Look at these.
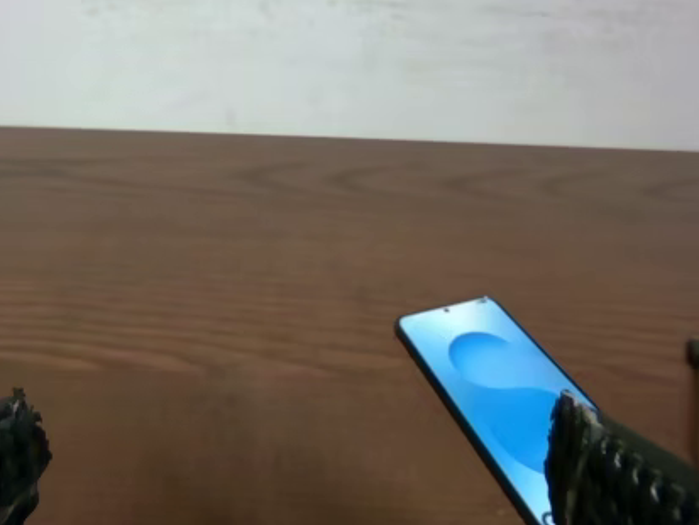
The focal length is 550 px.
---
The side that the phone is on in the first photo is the right.
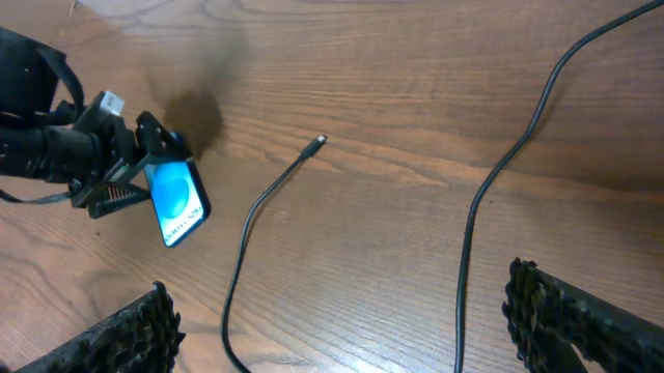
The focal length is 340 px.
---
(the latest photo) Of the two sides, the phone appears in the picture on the left.
